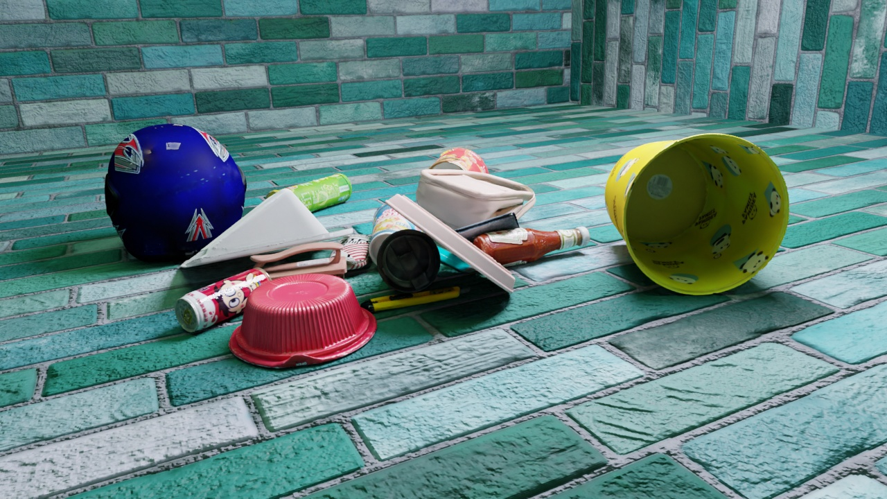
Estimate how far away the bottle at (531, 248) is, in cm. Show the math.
Edge pixels: (479, 248), (589, 232)
True size across the view: about 18.9 cm
Apparent size = sqrt((589 - 479)^2 + (248 - 232)^2) = 111 px
Focal length: about 640 px
Depth = focal length * true size / apparent size = 640 * 18.9 / 111 = 109.0 cm
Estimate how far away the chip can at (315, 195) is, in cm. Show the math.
Edge pixels: (299, 199), (351, 184)
True size across the view: about 12.6 cm
Apparent size = sqrt((351 - 299)^2 + (199 - 184)^2) = 54 px
Depth = focal length * true size / apparent size = 640 * 12.6 / 54 = 149.3 cm
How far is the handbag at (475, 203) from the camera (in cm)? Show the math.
Edge pixels: (417, 187), (534, 203)
True size across the view: about 23.1 cm
Apparent size = sqrt((534 - 417)^2 + (203 - 187)^2) = 118 px
Depth = focal length * true size / apparent size = 640 * 23.1 / 118 = 125.3 cm
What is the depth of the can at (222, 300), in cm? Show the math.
Edge pixels: (175, 314), (270, 277)
True size across the view: about 14.4 cm
Apparent size = sqrt((270 - 175)^2 + (314 - 277)^2) = 102 px
Depth = focal length * true size / apparent size = 640 * 14.4 / 102 = 90.4 cm
